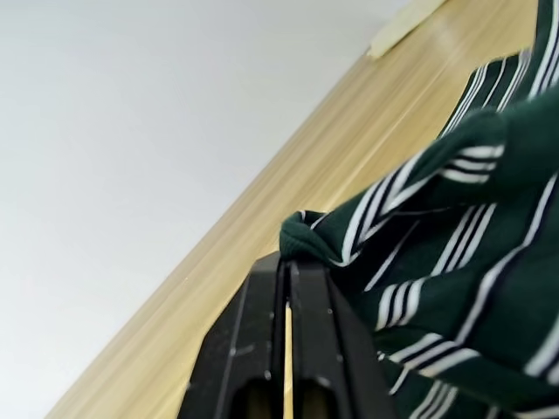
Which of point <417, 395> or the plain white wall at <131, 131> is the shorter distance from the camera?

point <417, 395>

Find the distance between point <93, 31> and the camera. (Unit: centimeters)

42.9 cm

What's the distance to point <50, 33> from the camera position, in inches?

16.1 in

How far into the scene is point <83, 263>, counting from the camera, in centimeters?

46.6 cm

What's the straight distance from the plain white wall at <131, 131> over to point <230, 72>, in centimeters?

21.2 cm

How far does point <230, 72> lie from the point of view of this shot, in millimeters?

506 mm

